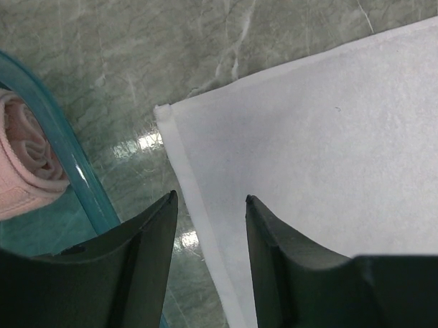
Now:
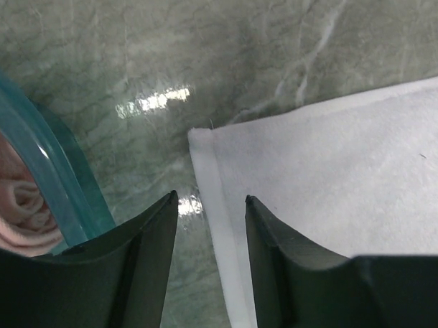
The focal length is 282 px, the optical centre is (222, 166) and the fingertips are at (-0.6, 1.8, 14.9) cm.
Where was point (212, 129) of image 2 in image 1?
[171, 104]
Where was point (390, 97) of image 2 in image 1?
[302, 66]
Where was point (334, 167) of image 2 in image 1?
[270, 124]
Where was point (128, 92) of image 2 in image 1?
[106, 85]
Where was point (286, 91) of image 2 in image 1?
[223, 71]
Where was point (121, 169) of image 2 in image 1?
[106, 145]
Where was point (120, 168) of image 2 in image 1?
[105, 145]
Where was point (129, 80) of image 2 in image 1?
[106, 76]
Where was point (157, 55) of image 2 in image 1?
[125, 56]
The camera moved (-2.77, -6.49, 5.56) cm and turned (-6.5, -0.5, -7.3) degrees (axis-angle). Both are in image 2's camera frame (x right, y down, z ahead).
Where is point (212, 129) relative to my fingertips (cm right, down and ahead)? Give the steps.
Same point in image 1: (171, 104)
Lens distortion: small
Corrected for the turn = (171, 104) rotated by (6.5, 0.5, 7.3) degrees = (182, 64)
Disparity in y = 64 - 129 = -65 px
Pixels from centre = 64 - 166 = -102 px
Depth = (focal length * move down - pixels from centre * move ahead) / disparity = (282 * (-6.49) - (-102) * 5.56) / (-65) = (-1830.18 - (-567.12)) / (-65) = -1263.06 / (-65) = 19.4 cm
Right of the camera = (x - centre x) * depth / focal length = (212 - 222) * 19.4 / 282 = -0.7 cm
Down from the camera = (y - centre y) * depth / focal length = (129 - 166) * 19.4 / 282 = -2.5 cm
From the fingertips = (right, down, depth) - fingertips = (-0.7, -2.5, 19.4) - (-0.6, 1.8, 14.9) = (-0.1, -4.3, 4.5) cm
Between the fingers? no
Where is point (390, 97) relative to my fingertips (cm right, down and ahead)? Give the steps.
Same point in image 1: (302, 66)
Lens distortion: small
Corrected for the turn = (302, 66) rotated by (6.5, 0.5, 7.3) degrees = (323, 40)
Disparity in x = 323 - 390 = -67 px
Pixels from centre = 323 - 222 = 101 px
Depth = (focal length * move right - pixels from centre * move ahead) / disparity = (282 * (-2.77) - 101 * 5.56) / (-67) = (-781.14 - 561.56) / (-67) = -1342.7 / (-67) = 20.0 cm
Right of the camera ~ 12.1 cm
Down from the camera ~ -5.0 cm
From the fingertips = (right, down, depth) - fingertips = (12.1, -5.0, 20.0) - (-0.6, 1.8, 14.9) = (12.7, -6.8, 5.1) cm
Between the fingers? no
